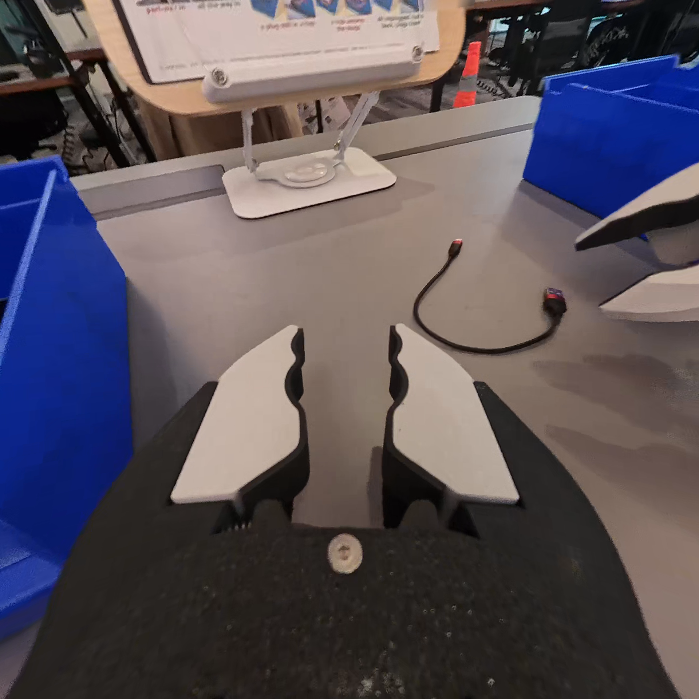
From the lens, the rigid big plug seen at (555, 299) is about 240 millimeters away.
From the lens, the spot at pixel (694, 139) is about 238 millimeters away.
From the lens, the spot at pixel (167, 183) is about 440 millimeters away.
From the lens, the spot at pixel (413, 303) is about 258 millimeters away.
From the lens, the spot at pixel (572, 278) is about 270 millimeters away.
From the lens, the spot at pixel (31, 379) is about 114 millimeters away.
